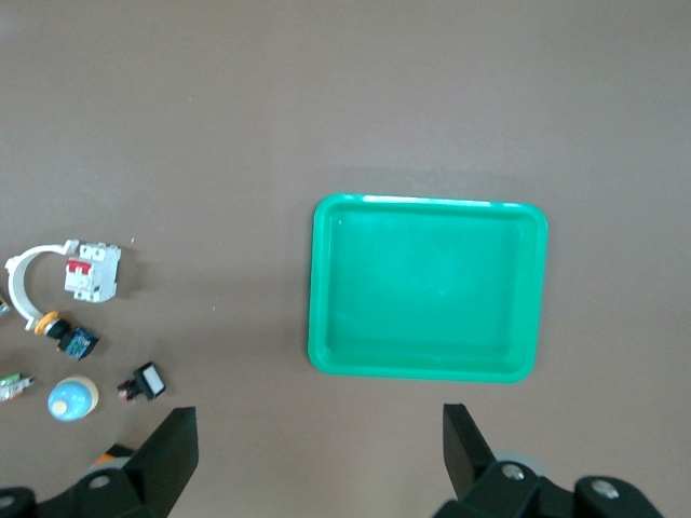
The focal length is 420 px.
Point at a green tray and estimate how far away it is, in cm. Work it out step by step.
Position in the image: (428, 285)
Edge pixels: (311, 282), (540, 294)
Span in the image = √((540 − 311)² + (294 − 282)²) = 229 px
Physical span ≈ 32.9 cm
Depth = focal length × physical span ÷ span in the image = 420 × 32.9 ÷ 229 = 60.3 cm
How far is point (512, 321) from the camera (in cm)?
62.3
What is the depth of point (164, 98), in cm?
60.1
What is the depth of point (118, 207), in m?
0.619
